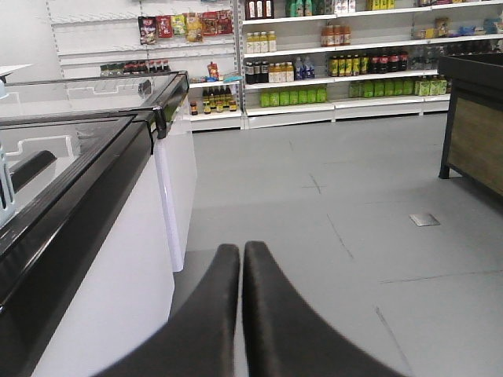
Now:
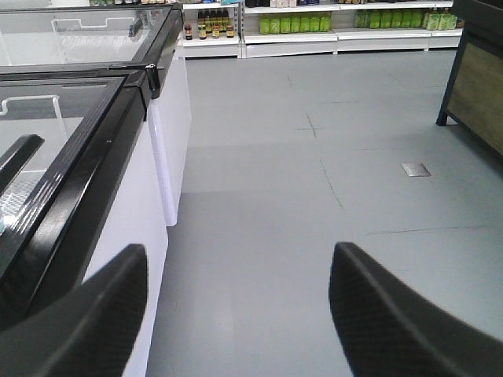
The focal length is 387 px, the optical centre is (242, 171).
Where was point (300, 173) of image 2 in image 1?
[308, 227]
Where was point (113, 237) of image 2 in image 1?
[119, 249]
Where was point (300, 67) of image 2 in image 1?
[301, 134]
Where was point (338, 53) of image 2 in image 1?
[336, 120]
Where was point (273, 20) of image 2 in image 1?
[273, 94]
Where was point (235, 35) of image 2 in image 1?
[237, 109]
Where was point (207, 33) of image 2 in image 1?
[211, 108]
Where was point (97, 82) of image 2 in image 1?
[108, 120]
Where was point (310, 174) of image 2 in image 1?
[317, 228]
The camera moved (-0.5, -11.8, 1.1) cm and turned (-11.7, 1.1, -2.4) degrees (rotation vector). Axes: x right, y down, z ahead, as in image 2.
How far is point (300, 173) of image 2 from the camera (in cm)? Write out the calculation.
Match in image 1: (308, 227)
Lens distortion: small
With the camera's turn undone = (308, 227) rotated by (11.7, -1.1, 2.4) degrees = (299, 150)
Shift in y = 150 − 173 = -23 px
Pixels from centre = 150 − 171 = -21 px
Depth = (focal length × move down − pixels from centre × move ahead) ÷ shift = (387 × (-11.8) − (-21) × 1.1) ÷ (-23) = (-4566.6 − (-23.1)) ÷ (-23) = -4543.5 ÷ (-23) = 197.5 cm
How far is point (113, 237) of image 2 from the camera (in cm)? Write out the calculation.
Match in image 1: (119, 249)
Lens distortion: small
With the camera's turn undone = (119, 249) rotated by (11.7, -1.1, 2.4) degrees = (112, 164)
Shift in y = 164 − 237 = -73 px
Pixels from centre = 164 − 171 = -7 px
Depth = (focal length × move down − pixels from centre × move ahead) ÷ shift = (387 × (-11.8) − (-7) × 1.1) ÷ (-73) = (-4566.6 − (-7.7)) ÷ (-73) = -4558.9 ÷ (-73) = 62.5 cm
